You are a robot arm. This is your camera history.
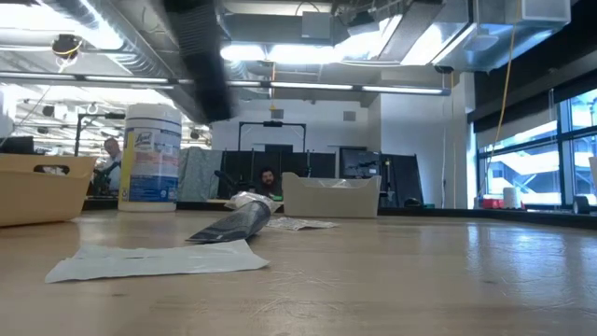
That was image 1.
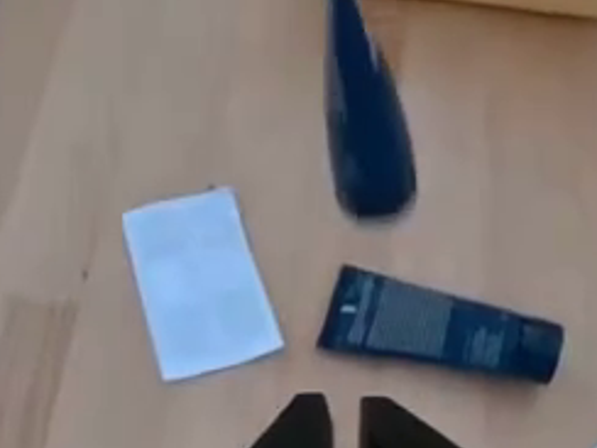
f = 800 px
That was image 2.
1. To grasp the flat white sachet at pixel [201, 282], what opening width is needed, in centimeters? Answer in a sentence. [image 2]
Measured across, the flat white sachet at pixel [201, 282] comes to 5.6cm.
